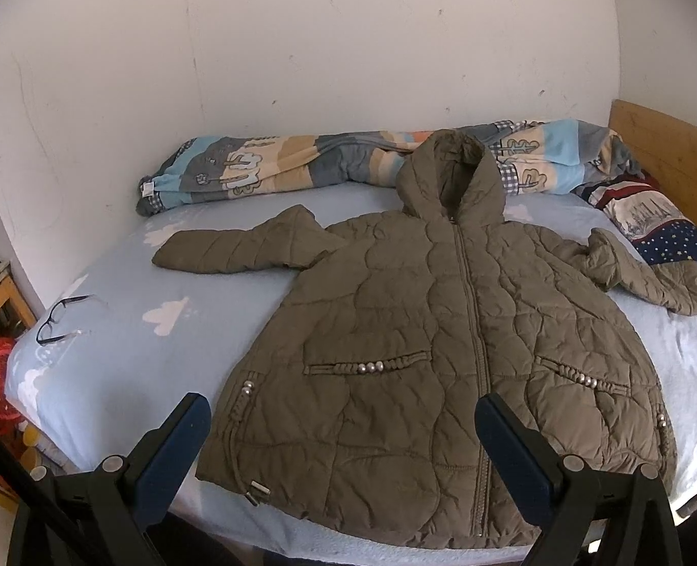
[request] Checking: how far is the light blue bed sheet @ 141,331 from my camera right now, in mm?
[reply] 429 mm
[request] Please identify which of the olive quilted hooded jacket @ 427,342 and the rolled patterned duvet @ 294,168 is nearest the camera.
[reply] The olive quilted hooded jacket
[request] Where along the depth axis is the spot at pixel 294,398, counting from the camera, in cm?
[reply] 29 cm
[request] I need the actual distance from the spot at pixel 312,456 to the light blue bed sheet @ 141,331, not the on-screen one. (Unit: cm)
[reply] 37 cm
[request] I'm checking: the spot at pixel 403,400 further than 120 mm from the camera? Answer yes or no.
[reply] Yes
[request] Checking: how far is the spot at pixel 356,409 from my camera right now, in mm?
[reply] 280 mm
